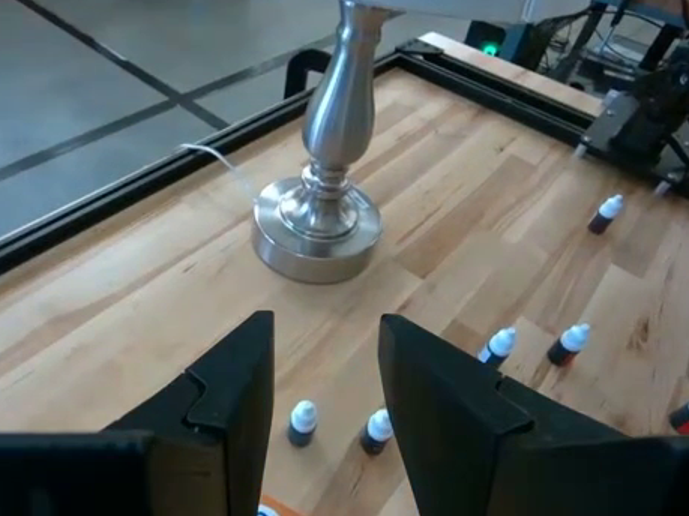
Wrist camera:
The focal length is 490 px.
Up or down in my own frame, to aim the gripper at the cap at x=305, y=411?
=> Down
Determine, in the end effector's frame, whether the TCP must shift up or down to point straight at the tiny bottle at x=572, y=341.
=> Down
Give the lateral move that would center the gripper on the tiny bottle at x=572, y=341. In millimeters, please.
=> Right: 229 mm
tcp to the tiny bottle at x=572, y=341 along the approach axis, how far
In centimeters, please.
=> Approximately 26.4 cm
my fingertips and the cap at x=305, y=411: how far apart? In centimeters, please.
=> Approximately 24.1 cm
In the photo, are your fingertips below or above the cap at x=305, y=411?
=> Above
